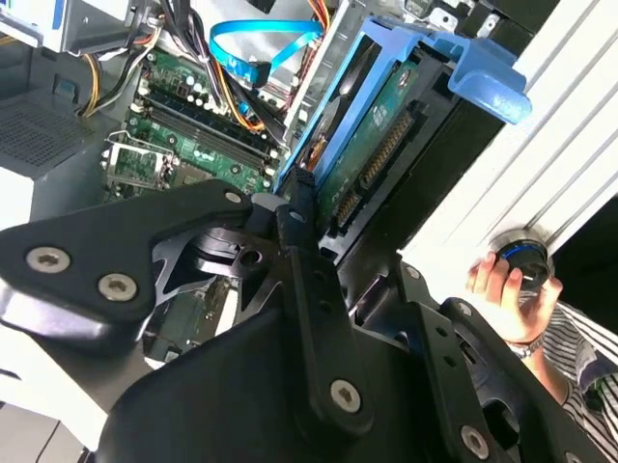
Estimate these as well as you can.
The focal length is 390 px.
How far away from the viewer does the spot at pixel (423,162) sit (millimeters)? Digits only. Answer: 112
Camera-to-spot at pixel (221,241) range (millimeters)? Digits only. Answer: 108
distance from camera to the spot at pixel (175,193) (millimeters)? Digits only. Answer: 99
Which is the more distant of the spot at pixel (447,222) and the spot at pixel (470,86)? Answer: spot at pixel (447,222)
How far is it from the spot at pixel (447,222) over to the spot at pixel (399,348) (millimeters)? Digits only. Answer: 420
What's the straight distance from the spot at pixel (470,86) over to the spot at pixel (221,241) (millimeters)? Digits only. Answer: 77
